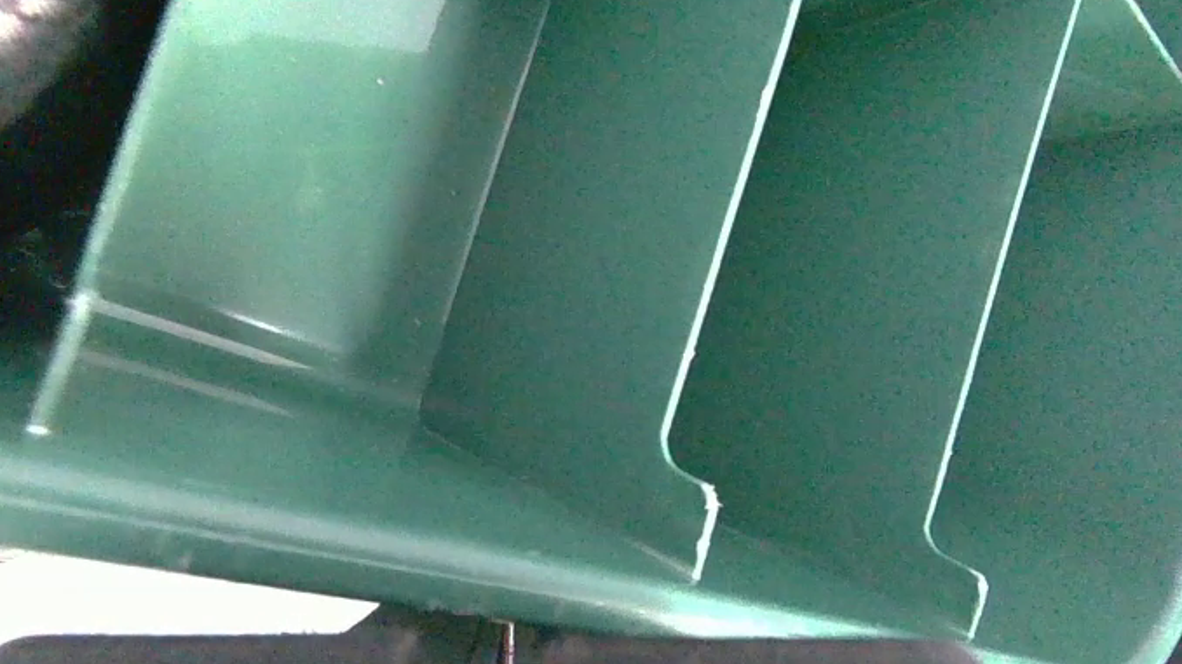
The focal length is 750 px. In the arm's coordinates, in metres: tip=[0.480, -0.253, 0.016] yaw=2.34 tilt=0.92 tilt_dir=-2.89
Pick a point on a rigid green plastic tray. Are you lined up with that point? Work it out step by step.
Rigid green plastic tray: pixel (633, 314)
Where the gripper would land if lowered vertically: (515, 494)
Error right in the image ≈ -0.013 m, ignoring height (the point only appears right of the landing spot because of the viewpoint)
Error up in the image ≈ 0.035 m
Image right, in the arm's axes = (cos(yaw), sin(yaw)) = (cos(2.34), sin(2.34)) = (-0.696, 0.718)
Image up, in the arm's axes = (-sin(yaw), cos(yaw)) = (-0.718, -0.696)
Move = error right * image right + error up * image up = -0.013 * (-0.696, 0.718) + 0.035 * (-0.718, -0.696) = (-0.016, -0.034) m
Goal = tip + move = (0.480, -0.253) + (-0.016, -0.034) = (0.464, -0.287) m
Length of the move = sqrt((-0.016)^2 + (-0.034)^2) = 0.038 m
Lined up (within 0.02 m)? 0.038 >= 0.02, so no
